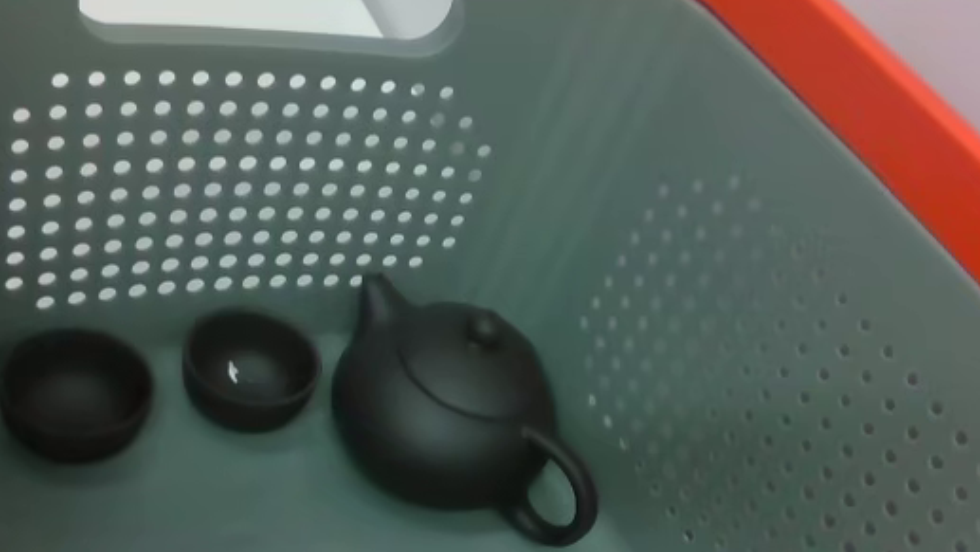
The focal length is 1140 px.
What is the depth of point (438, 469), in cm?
38.3
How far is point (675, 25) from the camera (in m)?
0.358
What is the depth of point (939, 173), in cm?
29.5
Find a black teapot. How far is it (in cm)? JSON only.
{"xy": [435, 406], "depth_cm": 38.4}
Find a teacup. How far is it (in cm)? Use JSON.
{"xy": [251, 378], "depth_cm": 40.1}
